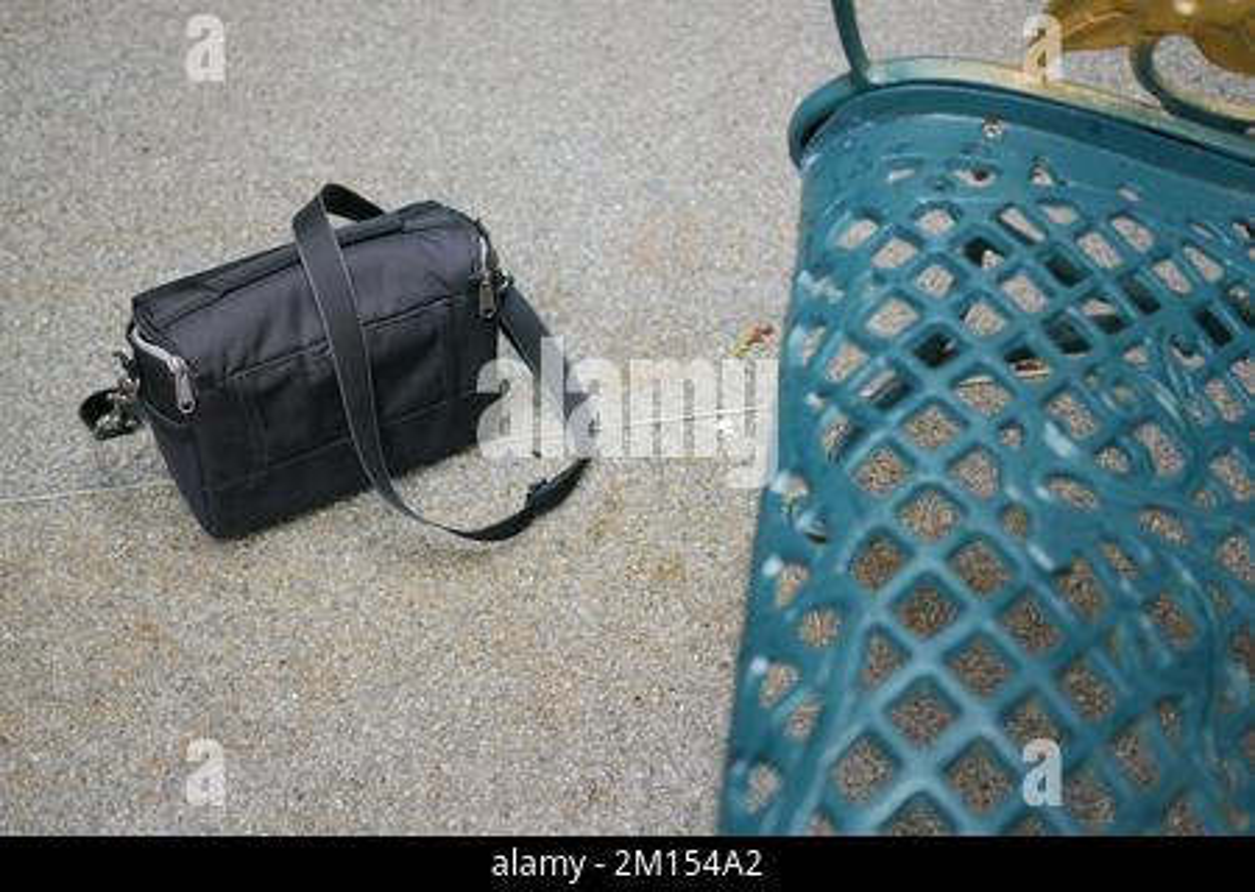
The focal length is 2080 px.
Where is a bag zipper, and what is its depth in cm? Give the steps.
Location: (174, 372)
Edge pixels: (138, 330), (193, 411)
Size in the image = √((193 - 138)² + (411 - 330)²) = 98 px
True size ≈ 6.2 cm
Distance = focal length · true size / size in the image = 2080 · 6.2 / 98 = 131.6 cm
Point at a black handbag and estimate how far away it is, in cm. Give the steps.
Location: (324, 363)
Edge pixels: (85, 419), (536, 319)
Size in the image = √((536 - 85)² + (419 - 319)²) = 462 px
True size ≈ 30.6 cm
Distance = focal length · true size / size in the image = 2080 · 30.6 / 462 = 137.8 cm
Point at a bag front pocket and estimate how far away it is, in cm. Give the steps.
Location: (316, 391)
Edge pixels: (252, 425), (450, 344)
Size in the image = √((450 - 252)² + (425 - 344)²) = 214 px
True size ≈ 14.2 cm
Distance = focal length · true size / size in the image = 2080 · 14.2 / 214 = 138.0 cm
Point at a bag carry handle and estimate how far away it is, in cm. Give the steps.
Location: (358, 360)
Edge pixels: (294, 218), (542, 514)
Size in the image = √((542 - 294)² + (514 - 218)²) = 386 px
True size ≈ 25.1 cm
Distance = focal length · true size / size in the image = 2080 · 25.1 / 386 = 135.3 cm
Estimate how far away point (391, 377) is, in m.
1.399
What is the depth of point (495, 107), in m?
1.719
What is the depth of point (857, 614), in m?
0.967
